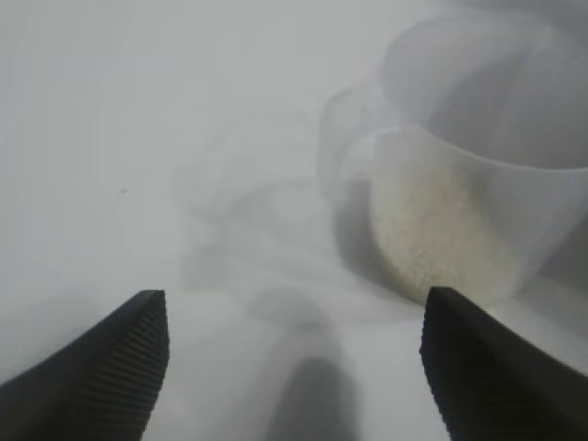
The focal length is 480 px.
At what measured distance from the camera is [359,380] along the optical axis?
173 millimetres

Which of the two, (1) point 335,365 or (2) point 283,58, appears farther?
(2) point 283,58

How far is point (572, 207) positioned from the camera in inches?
8.16

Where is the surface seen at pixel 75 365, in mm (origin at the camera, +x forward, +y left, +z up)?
(84, 37, -25)

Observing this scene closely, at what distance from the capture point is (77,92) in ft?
0.86

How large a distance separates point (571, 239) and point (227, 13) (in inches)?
9.44

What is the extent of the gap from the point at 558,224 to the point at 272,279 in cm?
12.0

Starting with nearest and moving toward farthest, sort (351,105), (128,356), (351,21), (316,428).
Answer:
(128,356), (316,428), (351,105), (351,21)

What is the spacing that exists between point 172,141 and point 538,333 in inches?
7.21

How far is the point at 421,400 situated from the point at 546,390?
0.10m

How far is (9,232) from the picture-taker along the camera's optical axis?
211 mm

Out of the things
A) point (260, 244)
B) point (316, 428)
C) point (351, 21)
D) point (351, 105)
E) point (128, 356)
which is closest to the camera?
point (128, 356)

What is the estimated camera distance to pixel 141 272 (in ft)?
0.65

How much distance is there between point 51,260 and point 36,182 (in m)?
0.05

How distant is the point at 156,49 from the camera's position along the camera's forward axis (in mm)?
287

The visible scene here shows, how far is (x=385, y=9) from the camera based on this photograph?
12.46 inches

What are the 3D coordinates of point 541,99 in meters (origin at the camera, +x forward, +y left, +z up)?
(0.259, -0.133, 0.065)

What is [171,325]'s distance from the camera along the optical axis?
186 mm

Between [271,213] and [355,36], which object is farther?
[355,36]

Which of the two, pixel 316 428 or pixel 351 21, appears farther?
pixel 351 21

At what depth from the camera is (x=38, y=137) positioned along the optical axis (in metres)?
0.24

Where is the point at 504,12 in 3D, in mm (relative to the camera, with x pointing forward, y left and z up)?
(312, -137, 135)

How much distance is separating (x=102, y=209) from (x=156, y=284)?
4.9 cm
